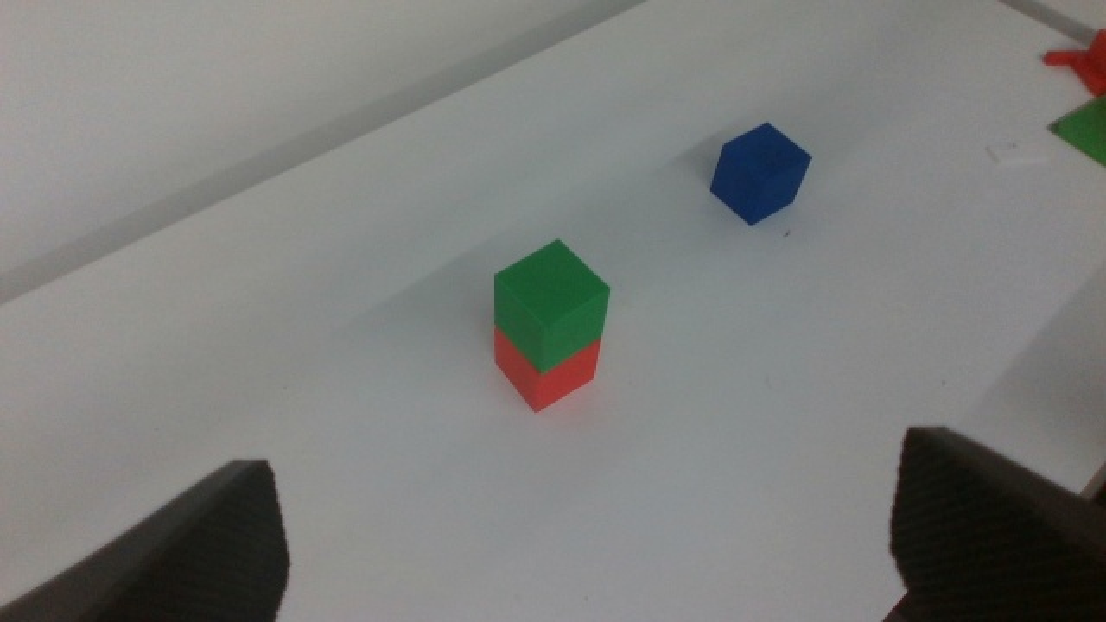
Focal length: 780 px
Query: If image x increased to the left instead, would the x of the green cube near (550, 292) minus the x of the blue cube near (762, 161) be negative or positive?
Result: positive
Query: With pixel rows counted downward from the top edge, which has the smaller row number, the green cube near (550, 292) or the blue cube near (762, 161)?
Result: the blue cube
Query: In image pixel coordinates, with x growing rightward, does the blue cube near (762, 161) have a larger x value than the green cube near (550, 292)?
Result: yes
